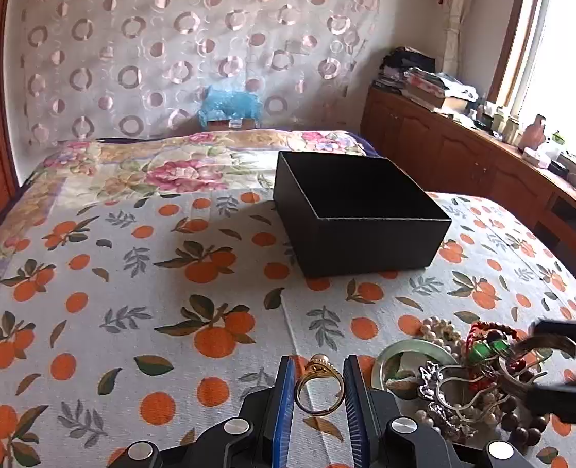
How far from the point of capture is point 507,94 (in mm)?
1530

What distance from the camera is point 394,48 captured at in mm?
1939

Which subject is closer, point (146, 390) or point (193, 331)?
point (146, 390)

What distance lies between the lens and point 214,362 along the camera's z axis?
0.18 meters

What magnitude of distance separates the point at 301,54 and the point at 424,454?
7.064 feet

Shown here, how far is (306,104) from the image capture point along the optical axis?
202.9 cm

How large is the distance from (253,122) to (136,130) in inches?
29.29

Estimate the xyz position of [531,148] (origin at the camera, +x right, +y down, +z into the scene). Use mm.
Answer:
(1173, -489, 1197)

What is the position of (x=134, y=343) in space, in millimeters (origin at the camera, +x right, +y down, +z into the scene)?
(-101, 66, 180)

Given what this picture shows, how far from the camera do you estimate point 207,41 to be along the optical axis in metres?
1.63

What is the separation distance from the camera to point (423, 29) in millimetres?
1854

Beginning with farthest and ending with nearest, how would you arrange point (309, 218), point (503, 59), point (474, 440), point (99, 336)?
point (503, 59), point (309, 218), point (99, 336), point (474, 440)

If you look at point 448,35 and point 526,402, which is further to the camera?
point 448,35

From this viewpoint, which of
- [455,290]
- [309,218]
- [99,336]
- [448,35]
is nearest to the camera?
[99,336]

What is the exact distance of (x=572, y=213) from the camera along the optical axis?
0.94 metres

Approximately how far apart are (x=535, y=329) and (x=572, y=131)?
1874mm

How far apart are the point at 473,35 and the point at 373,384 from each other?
91.87 inches

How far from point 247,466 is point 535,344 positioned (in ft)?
0.61

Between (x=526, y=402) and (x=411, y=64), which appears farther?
(x=411, y=64)

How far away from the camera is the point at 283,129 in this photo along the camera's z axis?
2087mm

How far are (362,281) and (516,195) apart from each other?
4.318ft

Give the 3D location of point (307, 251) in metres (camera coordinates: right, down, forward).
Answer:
(0.015, 0.013, 0.239)

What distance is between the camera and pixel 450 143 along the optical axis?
4.900ft
